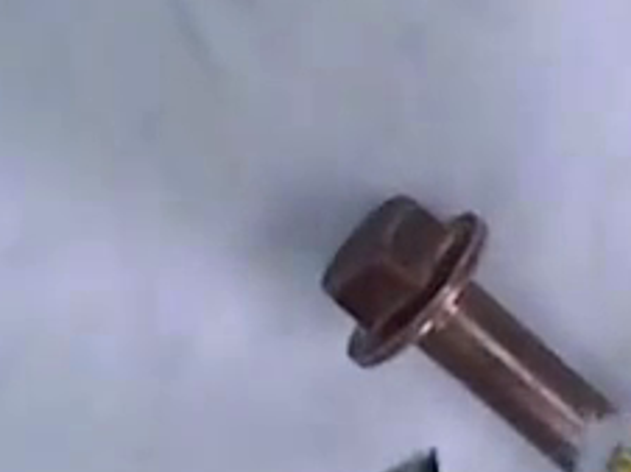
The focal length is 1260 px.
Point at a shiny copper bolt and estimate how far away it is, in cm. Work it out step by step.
Position in the image: (464, 330)
Opposite edges: (340, 249), (587, 380)
Apparent span = sqrt((587 - 340)**2 + (380 - 249)**2) = 280 px
Actual span ~ 3.2 cm
Depth = focal length * actual span / apparent span = 1260 * 3.2 / 280 = 14.4 cm
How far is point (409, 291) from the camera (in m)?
0.13
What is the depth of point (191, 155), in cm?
13.4
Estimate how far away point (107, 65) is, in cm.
13.0
